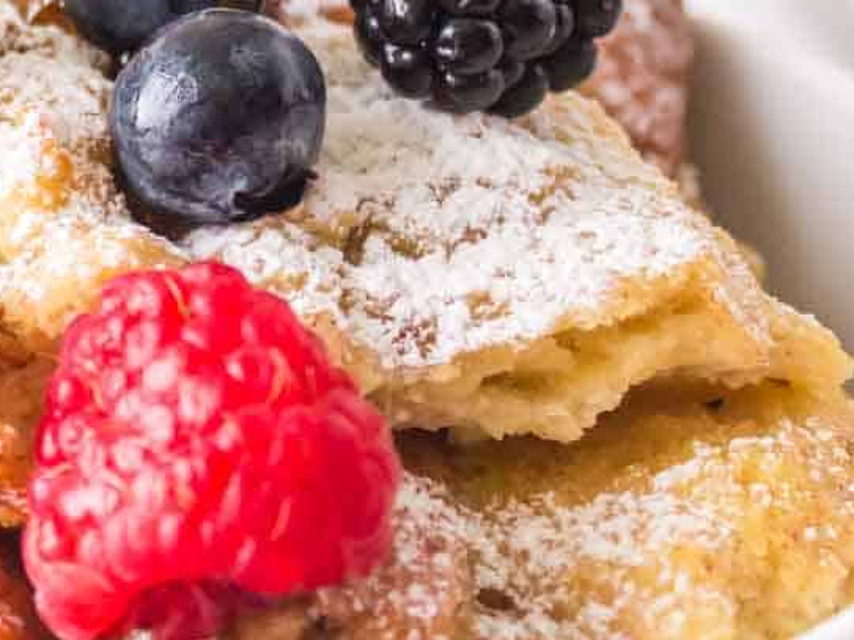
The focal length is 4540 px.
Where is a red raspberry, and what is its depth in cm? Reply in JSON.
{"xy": [198, 463], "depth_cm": 30.1}
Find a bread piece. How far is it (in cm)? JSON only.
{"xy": [32, 222], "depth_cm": 32.5}
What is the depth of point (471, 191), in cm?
33.5
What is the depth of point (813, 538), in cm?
31.8
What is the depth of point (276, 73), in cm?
32.7
